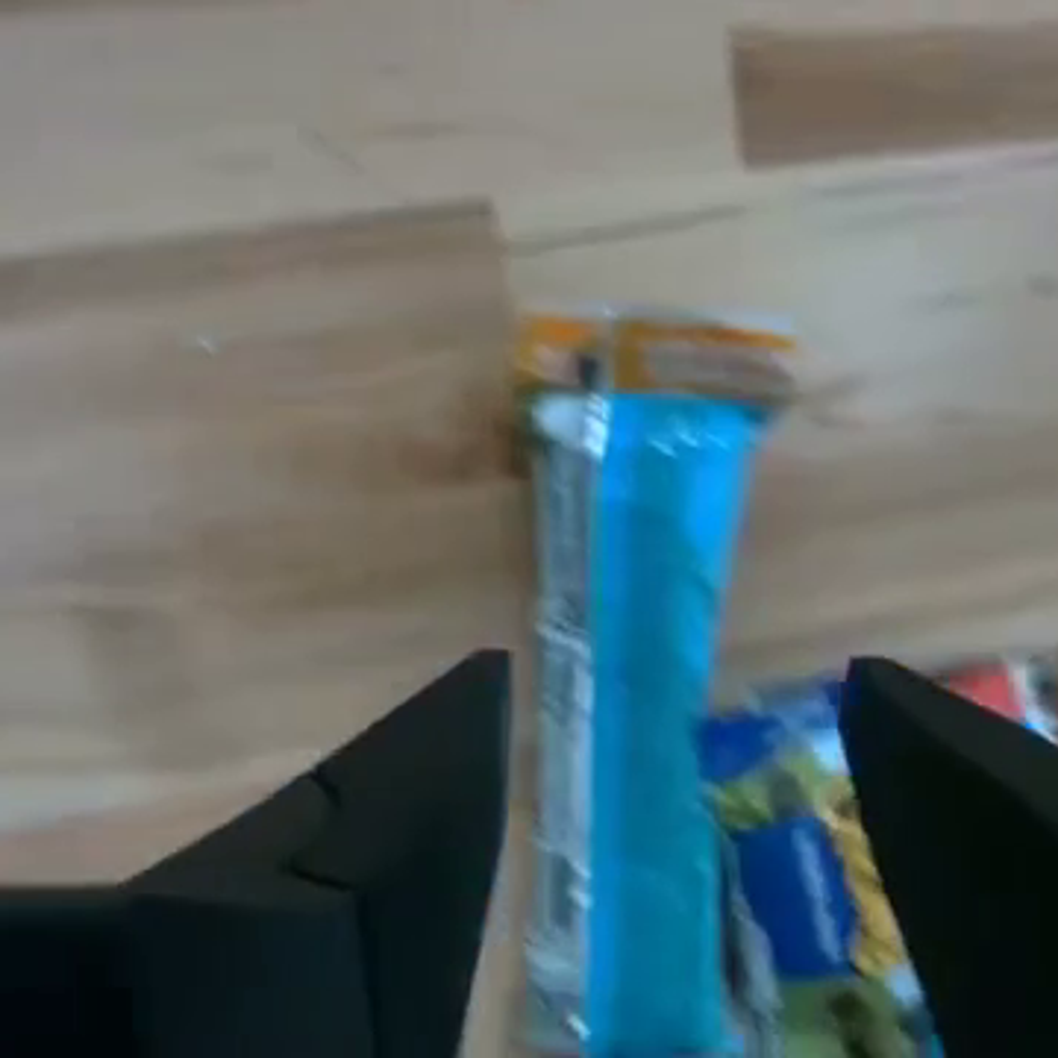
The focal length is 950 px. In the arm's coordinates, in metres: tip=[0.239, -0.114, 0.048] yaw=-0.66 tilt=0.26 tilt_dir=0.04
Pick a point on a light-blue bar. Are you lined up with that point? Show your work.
Light-blue bar: pixel (633, 621)
Where the gripper would land: (630, 621)
Offset right in the picture ≈ 0.001 m
Offset up in the picture ≈ 0.000 m
Picture right, in the arm's axes = (cos(yaw), sin(yaw)) = (cos(-0.66), sin(-0.66)) = (0.790, -0.613)
Picture up, in the arm's axes = (-sin(yaw), cos(yaw)) = (0.613, 0.790)
Move = offset right × picture right + offset up × picture up = 0.001 × (0.790, -0.613) + 0.000 × (0.613, 0.790) = (0.001, -0.001) m
New position = tip + move = (0.239, -0.114) + (0.001, -0.001) = (0.240, -0.115) m
Length of the move = √(0.001² + (-0.001)²) = 0.001 m
Lined up (within 0.02 m)? 0.001 < 0.02, so yes
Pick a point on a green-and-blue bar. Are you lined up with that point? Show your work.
Green-and-blue bar: pixel (806, 886)
Where the gripper would land: (630, 621)
Offset right in the picture ≈ 0.029 m
Offset up in the picture ≈ -0.046 m
Picture right, in the arm's axes = (cos(yaw), sin(yaw)) = (cos(-0.66), sin(-0.66)) = (0.790, -0.613)
Picture up, in the arm's axes = (-sin(yaw), cos(yaw)) = (0.613, 0.790)
Move = offset right × picture right + offset up × picture up = 0.029 × (0.790, -0.613) + (-0.046) × (0.613, 0.790) = (-0.005, -0.054) m
New position = tip + move = (0.239, -0.114) + (-0.005, -0.054) = (0.234, -0.168) m
Length of the move = √((-0.005)² + (-0.054)²) = 0.054 m
Lined up (within 0.02 m)? 0.054 ≥ 0.02, so no
